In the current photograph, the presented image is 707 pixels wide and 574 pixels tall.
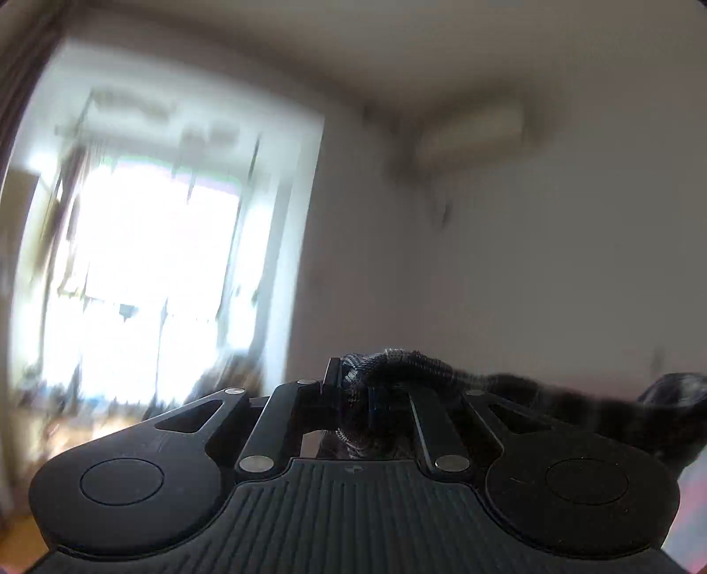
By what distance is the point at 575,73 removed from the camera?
51.76 inches

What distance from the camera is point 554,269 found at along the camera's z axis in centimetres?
143.8

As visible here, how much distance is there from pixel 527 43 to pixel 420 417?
2.041 metres

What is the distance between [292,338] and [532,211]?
1.417 m

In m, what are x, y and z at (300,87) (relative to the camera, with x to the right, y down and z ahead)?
(-0.325, -1.223, 1.711)

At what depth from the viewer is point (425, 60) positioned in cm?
155.2

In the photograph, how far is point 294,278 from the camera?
5.624 ft

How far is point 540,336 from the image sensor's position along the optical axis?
1447 millimetres

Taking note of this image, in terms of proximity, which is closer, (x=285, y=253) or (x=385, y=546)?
(x=385, y=546)

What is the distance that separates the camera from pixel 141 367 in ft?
6.701

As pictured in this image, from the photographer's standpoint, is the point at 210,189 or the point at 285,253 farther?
the point at 210,189

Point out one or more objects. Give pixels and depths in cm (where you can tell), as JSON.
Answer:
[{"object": "wall air conditioner", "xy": [473, 137], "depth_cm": 167.0}, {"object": "dark grey knitted garment", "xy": [424, 364]}]

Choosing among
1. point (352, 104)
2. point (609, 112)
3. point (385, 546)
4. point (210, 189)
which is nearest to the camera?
point (385, 546)

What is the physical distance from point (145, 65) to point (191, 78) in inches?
12.41

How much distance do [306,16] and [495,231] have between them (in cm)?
156.6

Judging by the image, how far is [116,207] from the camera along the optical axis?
6.214 ft

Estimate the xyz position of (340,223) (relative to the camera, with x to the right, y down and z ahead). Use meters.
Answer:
(-0.079, -0.385, 1.830)

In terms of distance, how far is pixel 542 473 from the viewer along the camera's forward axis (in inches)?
2.09
